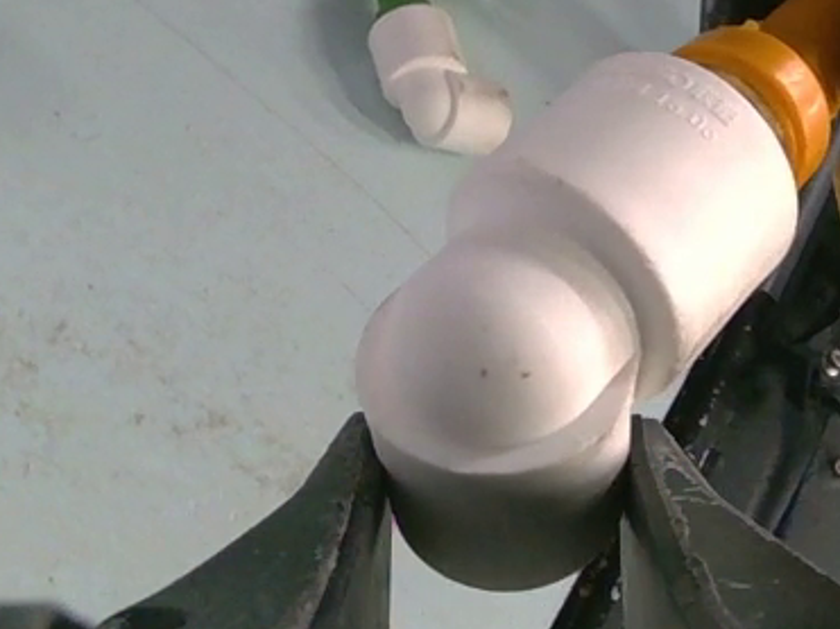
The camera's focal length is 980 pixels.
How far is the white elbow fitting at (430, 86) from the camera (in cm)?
40.9
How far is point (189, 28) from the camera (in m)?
0.389
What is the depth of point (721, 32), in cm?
13.7
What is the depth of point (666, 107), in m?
0.117
